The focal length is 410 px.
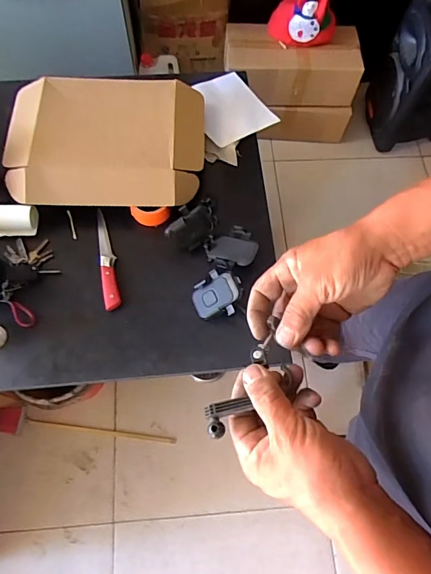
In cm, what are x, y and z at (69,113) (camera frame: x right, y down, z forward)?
(-32.4, -38.5, 91.7)

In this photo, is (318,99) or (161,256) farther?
(318,99)

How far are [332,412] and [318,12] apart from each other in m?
1.241

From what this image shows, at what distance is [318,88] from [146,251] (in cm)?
93.6

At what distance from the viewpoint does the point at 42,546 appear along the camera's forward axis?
1.108m

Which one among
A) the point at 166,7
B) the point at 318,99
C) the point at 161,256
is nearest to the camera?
the point at 161,256

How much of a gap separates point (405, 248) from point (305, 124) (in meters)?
1.297

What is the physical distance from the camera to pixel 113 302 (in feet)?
2.748

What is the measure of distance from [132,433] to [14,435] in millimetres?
338

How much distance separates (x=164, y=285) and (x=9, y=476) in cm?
76.9

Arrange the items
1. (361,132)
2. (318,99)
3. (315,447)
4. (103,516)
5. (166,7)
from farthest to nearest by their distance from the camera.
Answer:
(361,132) → (318,99) → (166,7) → (103,516) → (315,447)

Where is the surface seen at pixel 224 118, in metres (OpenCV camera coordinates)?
(0.021, -0.413, 1.012)

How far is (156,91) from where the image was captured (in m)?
0.955

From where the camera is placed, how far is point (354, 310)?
1.352 feet

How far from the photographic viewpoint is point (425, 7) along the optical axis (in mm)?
1317

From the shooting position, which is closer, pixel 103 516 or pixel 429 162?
pixel 103 516

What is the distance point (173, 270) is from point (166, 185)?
181 millimetres

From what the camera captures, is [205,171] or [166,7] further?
[166,7]

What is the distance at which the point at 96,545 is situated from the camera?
1117 millimetres

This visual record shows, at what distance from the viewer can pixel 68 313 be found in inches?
32.94

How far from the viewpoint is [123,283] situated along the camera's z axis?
0.872m

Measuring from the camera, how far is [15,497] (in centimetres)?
114.6

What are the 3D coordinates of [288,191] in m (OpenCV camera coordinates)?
(0.274, -0.358, 1.555)
